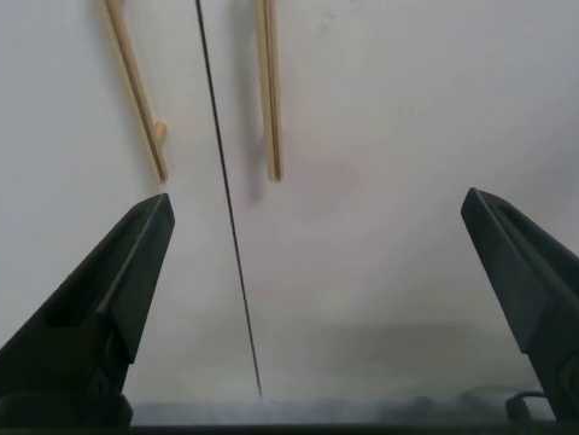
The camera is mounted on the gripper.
estimated 3D distance, point (79, 56) to point (555, 28): 11 in
more remote of point (0, 64) and point (280, 359): point (280, 359)
point (79, 56) depth: 9 in
